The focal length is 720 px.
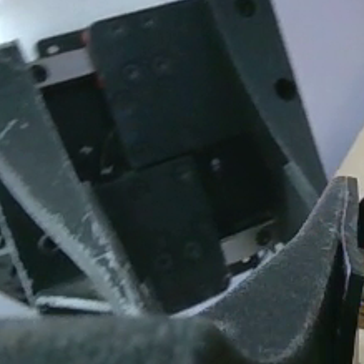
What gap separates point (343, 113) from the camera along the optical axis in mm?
824

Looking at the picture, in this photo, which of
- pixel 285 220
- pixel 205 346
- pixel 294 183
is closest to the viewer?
pixel 205 346

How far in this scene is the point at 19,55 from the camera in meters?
0.234

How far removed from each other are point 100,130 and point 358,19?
603mm

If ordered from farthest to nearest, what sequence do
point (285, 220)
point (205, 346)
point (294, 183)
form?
point (285, 220) > point (294, 183) > point (205, 346)

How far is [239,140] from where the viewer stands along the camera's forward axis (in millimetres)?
250

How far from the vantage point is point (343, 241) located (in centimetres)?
10.4

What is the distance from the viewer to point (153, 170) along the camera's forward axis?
0.247 m

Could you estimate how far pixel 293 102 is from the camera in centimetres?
23.0

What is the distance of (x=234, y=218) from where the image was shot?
25.5 centimetres

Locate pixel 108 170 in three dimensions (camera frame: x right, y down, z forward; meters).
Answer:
(-0.022, -0.004, 0.248)

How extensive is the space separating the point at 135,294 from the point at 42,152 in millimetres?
51

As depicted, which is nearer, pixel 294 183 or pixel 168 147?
pixel 294 183

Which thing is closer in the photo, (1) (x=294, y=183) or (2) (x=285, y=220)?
(1) (x=294, y=183)

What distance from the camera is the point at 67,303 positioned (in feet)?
0.781

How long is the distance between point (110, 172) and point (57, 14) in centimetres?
5.5

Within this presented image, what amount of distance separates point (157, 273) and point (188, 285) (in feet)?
0.036

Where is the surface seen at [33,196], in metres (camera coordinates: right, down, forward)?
(-0.038, 0.003, 0.216)

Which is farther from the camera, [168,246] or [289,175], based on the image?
[168,246]

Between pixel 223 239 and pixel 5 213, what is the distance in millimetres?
67

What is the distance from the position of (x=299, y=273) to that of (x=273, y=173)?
0.142 m

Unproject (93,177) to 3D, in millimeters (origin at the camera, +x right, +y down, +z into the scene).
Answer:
(-26, -2, 246)

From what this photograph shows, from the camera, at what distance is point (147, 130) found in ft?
0.807
